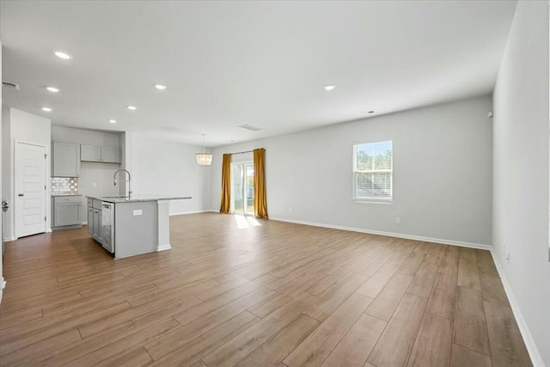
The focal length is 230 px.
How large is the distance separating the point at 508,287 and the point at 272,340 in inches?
102

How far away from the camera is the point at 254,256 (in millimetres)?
3736

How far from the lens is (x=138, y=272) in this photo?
306 cm

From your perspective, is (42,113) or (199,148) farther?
(199,148)

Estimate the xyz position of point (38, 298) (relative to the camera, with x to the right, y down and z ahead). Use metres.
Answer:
(-2.42, 1.18, 2.37)

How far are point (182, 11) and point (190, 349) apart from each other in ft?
8.99

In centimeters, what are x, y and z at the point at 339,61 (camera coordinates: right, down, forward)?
(80, -153, 290)

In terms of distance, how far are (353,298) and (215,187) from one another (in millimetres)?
8126

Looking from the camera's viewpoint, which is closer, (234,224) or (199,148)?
(234,224)

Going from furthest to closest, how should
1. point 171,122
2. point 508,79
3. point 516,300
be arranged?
point 171,122
point 508,79
point 516,300

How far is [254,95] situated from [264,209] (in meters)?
4.34

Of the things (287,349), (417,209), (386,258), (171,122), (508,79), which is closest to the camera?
(287,349)

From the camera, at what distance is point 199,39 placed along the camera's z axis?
2.45 meters

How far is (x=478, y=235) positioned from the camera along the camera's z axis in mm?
4102

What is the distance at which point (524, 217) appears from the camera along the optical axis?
6.17 feet

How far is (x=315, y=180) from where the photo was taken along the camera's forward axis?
6.42 metres

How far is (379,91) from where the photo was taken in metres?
3.83

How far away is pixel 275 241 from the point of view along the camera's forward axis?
15.5 feet

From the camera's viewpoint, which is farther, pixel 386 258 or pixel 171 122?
pixel 171 122

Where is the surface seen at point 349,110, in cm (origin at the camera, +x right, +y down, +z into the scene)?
(155, -152, 482)

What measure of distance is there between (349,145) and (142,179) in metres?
6.63

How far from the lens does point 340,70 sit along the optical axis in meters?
3.12

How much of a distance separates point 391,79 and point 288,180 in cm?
419
